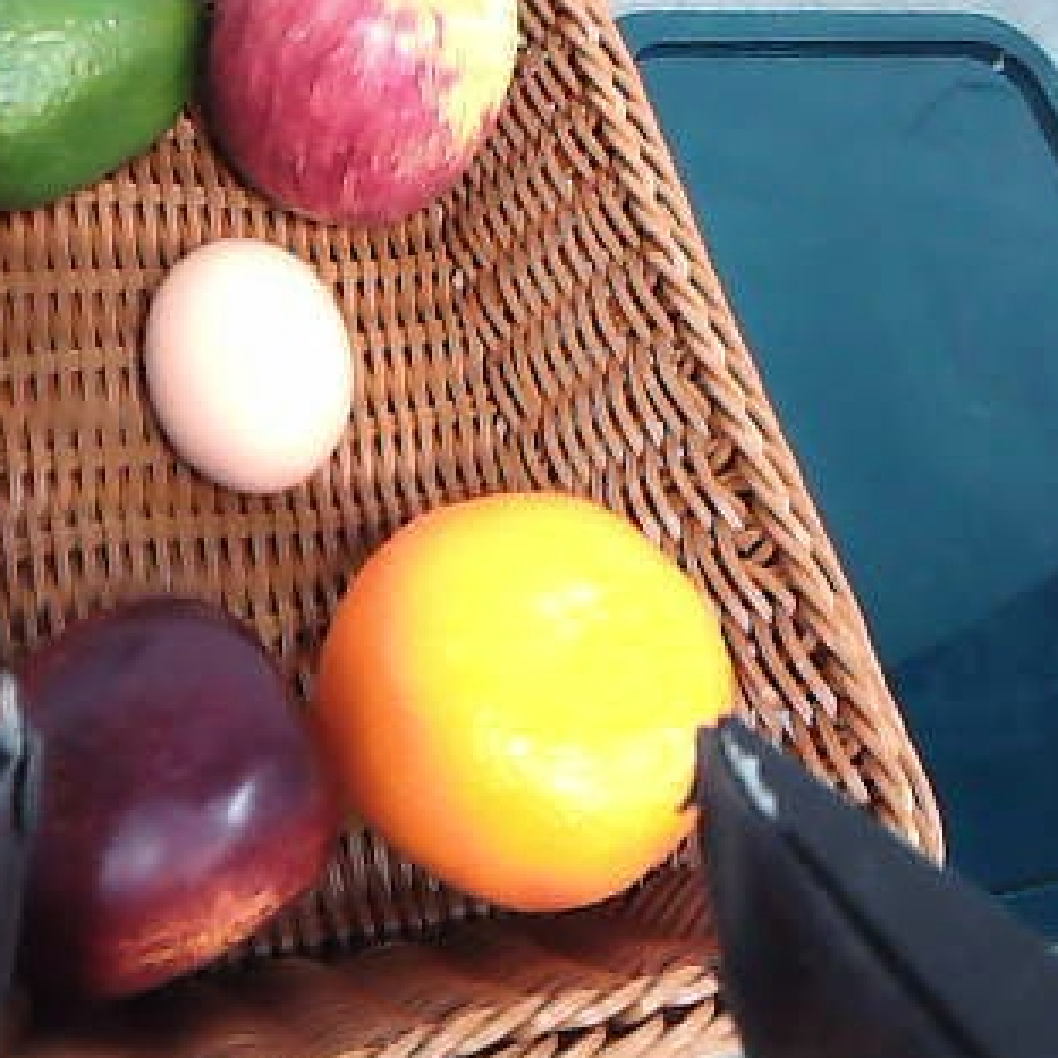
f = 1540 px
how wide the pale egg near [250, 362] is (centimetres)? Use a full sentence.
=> A gripper closing on the pale egg near [250, 362] needs an opening of about 4.4 cm.
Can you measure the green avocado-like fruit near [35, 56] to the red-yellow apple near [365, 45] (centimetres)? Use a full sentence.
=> The vector from the green avocado-like fruit near [35, 56] to the red-yellow apple near [365, 45] has a length of 6.9 cm.
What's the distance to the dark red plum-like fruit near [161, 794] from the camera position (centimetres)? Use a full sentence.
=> The dark red plum-like fruit near [161, 794] is at a depth of 24.5 cm.
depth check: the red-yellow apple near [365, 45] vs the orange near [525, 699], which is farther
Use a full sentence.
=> Out of the red-yellow apple near [365, 45] and the orange near [525, 699], the one further from the camera is the red-yellow apple.
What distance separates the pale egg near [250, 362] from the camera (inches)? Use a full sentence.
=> The distance between the lens and the pale egg near [250, 362] is 12.5 in.
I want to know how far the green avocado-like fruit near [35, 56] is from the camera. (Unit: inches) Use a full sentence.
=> The distance between the lens and the green avocado-like fruit near [35, 56] is 12.7 in.
